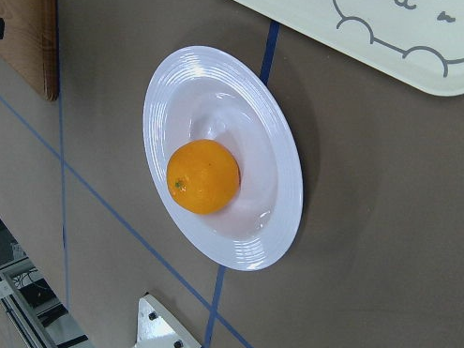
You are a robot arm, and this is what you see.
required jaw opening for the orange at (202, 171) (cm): 7
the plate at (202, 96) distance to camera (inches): 17
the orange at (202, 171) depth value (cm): 40
